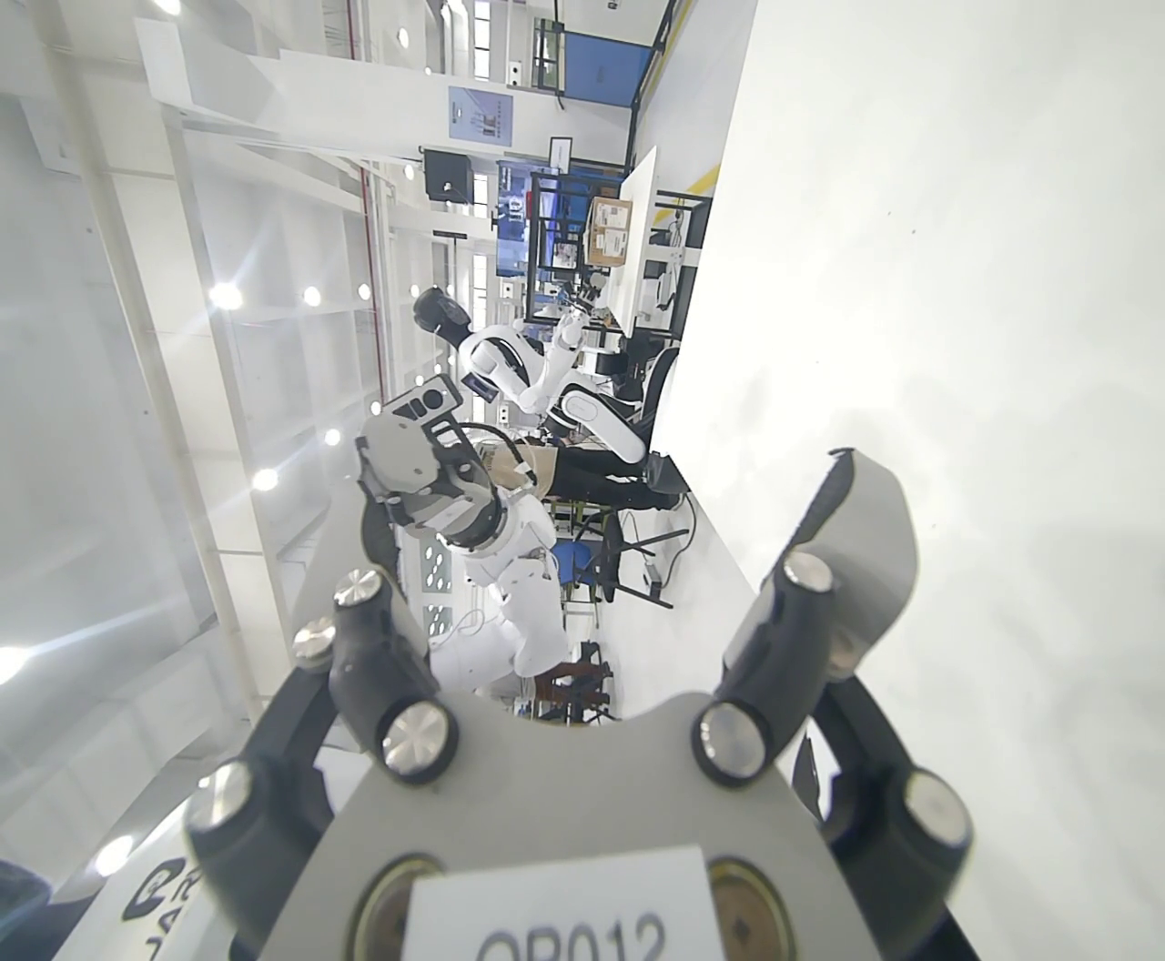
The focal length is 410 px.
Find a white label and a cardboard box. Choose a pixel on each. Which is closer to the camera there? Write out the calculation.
White label: pixel (644, 905), depth ~ 4.2 cm
Cardboard box: pixel (608, 218), depth ~ 161.9 cm
Depths: 4.2 < 161.9
Closer: white label
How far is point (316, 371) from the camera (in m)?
5.316
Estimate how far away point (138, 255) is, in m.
3.706
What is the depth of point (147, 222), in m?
3.638
